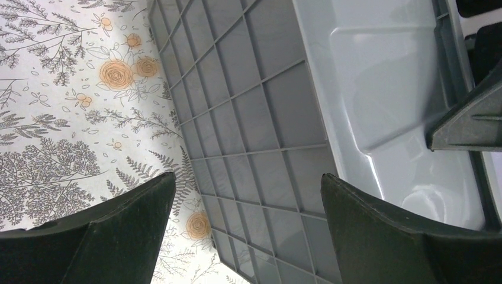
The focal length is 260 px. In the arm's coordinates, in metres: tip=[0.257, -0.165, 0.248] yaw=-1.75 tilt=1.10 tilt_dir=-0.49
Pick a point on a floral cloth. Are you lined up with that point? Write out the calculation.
Floral cloth: at (91, 139)
Where the gripper would land if lowered straight down: (159, 178)
Offset right in the picture ≈ -0.085 m
Offset up in the picture ≈ 0.048 m
Picture right, in the arm's axes = (cos(yaw), sin(yaw)) = (cos(-1.75), sin(-1.75)) = (-0.178, -0.984)
Picture up, in the arm's axes = (-sin(yaw), cos(yaw)) = (0.984, -0.178)
Move = offset right · picture right + offset up · picture up = -0.085 · (-0.178, -0.984) + 0.048 · (0.984, -0.178) = (0.062, 0.075) m
Goal = tip + move = (0.257, -0.165) + (0.062, 0.075) = (0.319, -0.090) m
Distance to move = √(0.062² + 0.075²) = 0.097 m
Lined up (within 0.02 m)? 0.097 ≥ 0.02, so no
